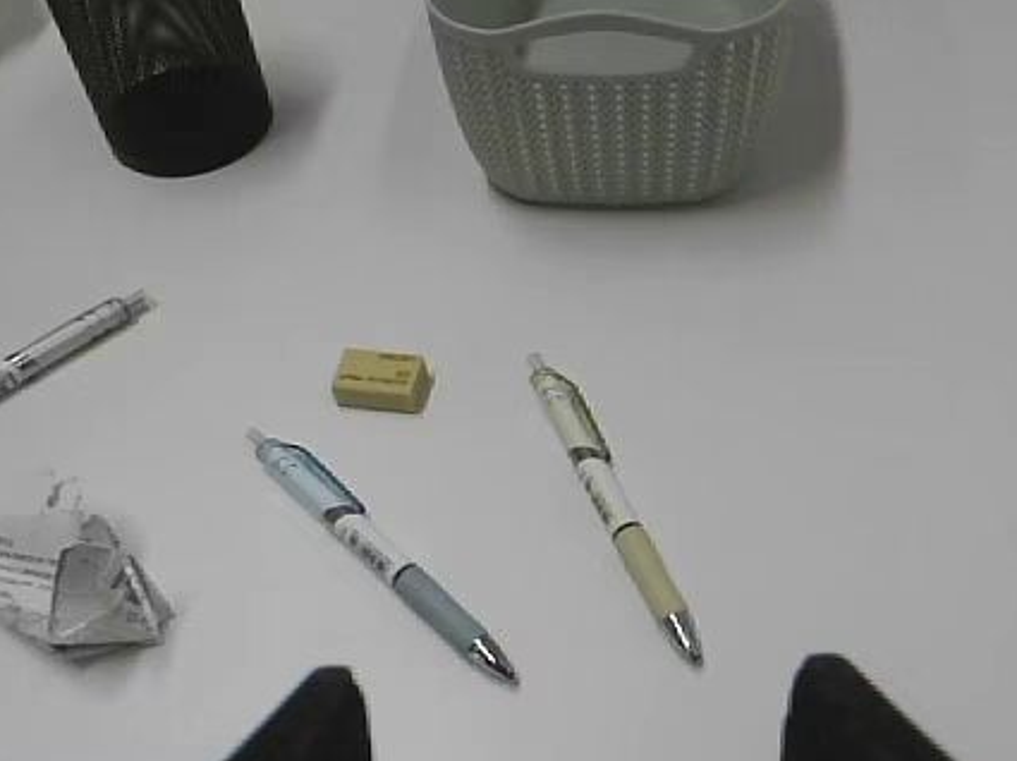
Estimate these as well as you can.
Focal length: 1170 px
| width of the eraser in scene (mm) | 22 |
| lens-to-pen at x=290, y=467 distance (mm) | 423 |
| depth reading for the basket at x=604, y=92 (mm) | 452 |
